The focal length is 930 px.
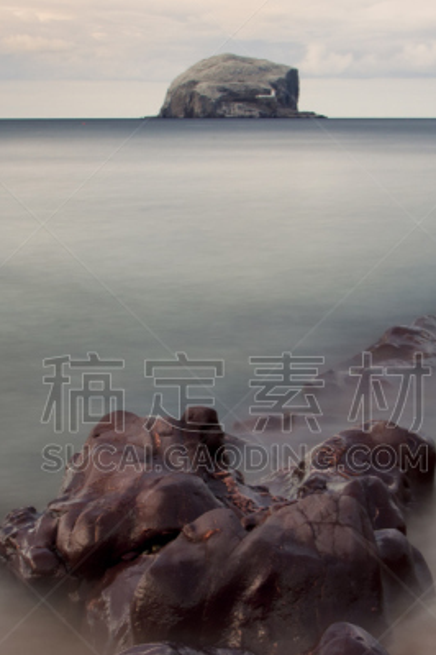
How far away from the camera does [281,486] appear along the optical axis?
283 inches

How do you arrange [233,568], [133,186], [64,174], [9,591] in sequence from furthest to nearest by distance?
[64,174], [133,186], [9,591], [233,568]

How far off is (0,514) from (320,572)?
3319 mm

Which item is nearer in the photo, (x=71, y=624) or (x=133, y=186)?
(x=71, y=624)

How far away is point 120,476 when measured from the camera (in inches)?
247

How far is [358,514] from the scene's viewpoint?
5.21 m

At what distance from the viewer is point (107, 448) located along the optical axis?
6.95 m

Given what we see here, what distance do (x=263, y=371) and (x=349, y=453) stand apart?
4.58 meters

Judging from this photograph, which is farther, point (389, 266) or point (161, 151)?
point (161, 151)

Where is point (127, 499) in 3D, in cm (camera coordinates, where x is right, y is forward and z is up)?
(-59, 596, -111)

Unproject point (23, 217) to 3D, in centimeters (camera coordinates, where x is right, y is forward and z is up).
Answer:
(-570, 2789, 318)

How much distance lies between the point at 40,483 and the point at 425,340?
20.3 ft

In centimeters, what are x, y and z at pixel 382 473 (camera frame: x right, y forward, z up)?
(126, 704, -112)

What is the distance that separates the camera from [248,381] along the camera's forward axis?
1124cm

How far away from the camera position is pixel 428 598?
17.8ft

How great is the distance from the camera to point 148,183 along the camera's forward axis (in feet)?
138

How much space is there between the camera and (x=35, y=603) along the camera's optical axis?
5755 millimetres

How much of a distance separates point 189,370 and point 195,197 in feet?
76.3

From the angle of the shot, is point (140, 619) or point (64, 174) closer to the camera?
point (140, 619)

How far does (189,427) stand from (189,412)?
0.19 meters

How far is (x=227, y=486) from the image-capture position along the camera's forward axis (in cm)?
670

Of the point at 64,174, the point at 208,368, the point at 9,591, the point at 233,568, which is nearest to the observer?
the point at 233,568

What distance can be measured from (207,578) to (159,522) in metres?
0.88
